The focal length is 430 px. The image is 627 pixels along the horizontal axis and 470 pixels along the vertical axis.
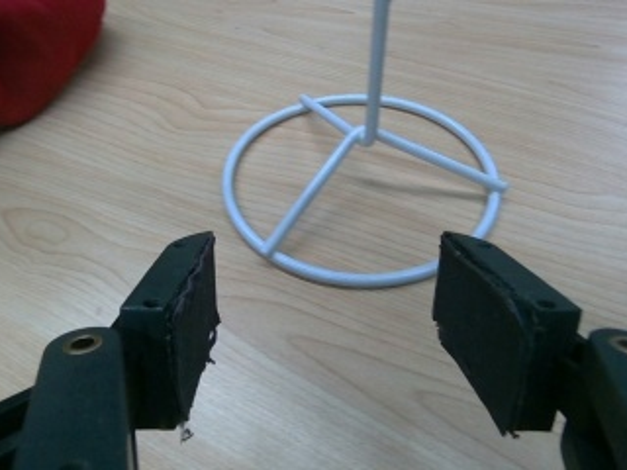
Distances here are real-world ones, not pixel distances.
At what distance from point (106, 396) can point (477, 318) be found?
0.07 meters

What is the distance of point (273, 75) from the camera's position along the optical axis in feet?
0.94

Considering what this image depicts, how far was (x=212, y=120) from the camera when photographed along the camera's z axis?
254 millimetres

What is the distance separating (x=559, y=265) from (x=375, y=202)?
0.08 meters

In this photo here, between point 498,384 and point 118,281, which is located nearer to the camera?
point 498,384

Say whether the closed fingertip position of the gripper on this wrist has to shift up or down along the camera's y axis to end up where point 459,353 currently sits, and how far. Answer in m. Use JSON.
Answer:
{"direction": "down", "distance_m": 0.020}

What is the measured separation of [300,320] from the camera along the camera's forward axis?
16.7 cm

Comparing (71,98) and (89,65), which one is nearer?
(71,98)

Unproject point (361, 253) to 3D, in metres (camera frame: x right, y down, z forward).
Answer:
(0.021, 0.008, 0.187)

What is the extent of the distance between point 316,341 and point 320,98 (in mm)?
157

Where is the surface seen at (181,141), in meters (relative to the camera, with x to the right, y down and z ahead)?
(-0.077, -0.054, 0.242)

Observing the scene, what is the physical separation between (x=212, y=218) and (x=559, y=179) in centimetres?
17.0

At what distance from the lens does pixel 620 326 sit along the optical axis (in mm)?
163

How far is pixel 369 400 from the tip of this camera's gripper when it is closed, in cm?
6.3

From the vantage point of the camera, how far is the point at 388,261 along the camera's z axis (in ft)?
0.60

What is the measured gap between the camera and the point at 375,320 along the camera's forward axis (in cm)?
16.6

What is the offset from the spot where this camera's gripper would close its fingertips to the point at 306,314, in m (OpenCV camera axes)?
(-0.005, 0.025, 0.056)

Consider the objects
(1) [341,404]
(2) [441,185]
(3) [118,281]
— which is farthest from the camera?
(2) [441,185]

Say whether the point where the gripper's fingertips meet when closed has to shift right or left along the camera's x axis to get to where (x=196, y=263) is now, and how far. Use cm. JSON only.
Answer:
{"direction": "left", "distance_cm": 2.6}

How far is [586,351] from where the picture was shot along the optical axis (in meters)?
0.07

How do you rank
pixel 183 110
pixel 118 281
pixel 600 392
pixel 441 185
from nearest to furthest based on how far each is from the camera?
pixel 600 392, pixel 118 281, pixel 441 185, pixel 183 110

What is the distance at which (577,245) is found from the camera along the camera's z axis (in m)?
0.19

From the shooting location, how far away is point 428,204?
20.5 centimetres

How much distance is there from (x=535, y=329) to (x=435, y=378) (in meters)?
0.09

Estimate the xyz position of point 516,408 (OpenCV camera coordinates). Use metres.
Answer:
(0.035, 0.030, 0.076)

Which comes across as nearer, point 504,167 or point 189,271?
point 189,271

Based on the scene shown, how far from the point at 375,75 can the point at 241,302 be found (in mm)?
104
